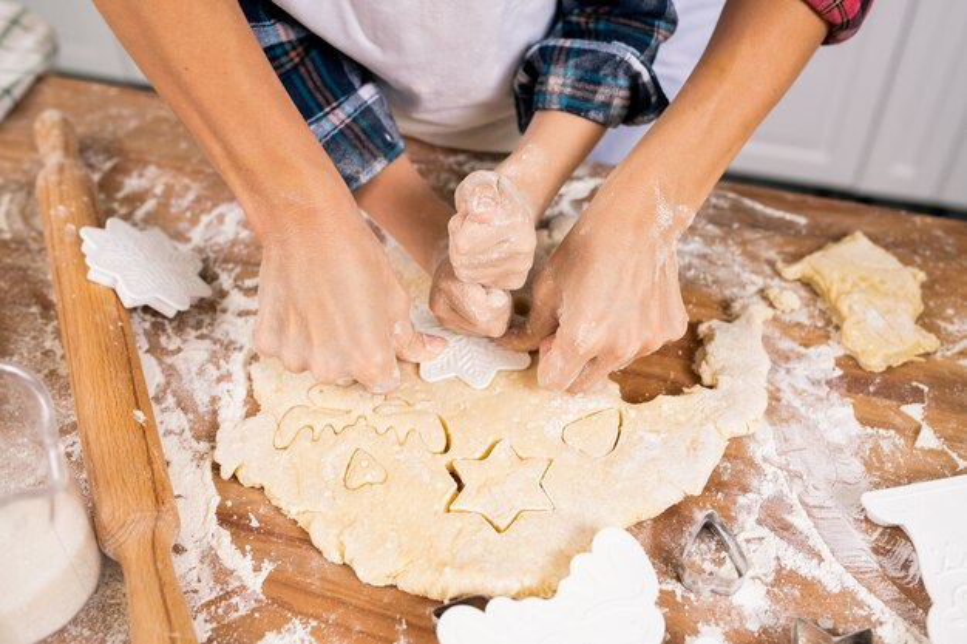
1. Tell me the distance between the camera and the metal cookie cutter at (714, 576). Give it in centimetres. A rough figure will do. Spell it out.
sixty-six centimetres
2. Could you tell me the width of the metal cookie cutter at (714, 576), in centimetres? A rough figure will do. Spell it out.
four centimetres
